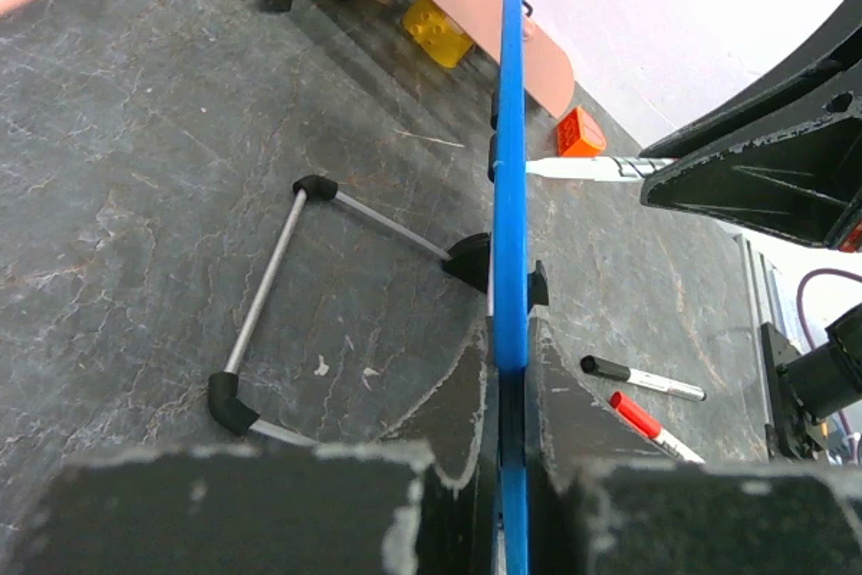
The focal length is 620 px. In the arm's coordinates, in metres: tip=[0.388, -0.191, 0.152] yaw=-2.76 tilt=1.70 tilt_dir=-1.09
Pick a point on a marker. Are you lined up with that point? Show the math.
Marker: at (596, 367)
Where the gripper would land, going straight down: (278, 544)
Error right in the picture ≈ 0.179 m
Error up in the picture ≈ 0.170 m
Picture right, in the arm's axes = (cos(yaw), sin(yaw)) = (cos(-2.76), sin(-2.76)) = (-0.928, -0.372)
Picture up, in the arm's axes = (-sin(yaw), cos(yaw)) = (0.372, -0.928)
Move = error right · picture right + error up · picture up = 0.179 · (-0.928, -0.372) + 0.170 · (0.372, -0.928) = (-0.103, -0.224) m
Target = tip + move = (0.388, -0.191) + (-0.103, -0.224) = (0.285, -0.415) m
Length of the move = √((-0.103)² + (-0.224)²) = 0.247 m
Lined up (within 0.02 m)? 0.247 ≥ 0.02, so no
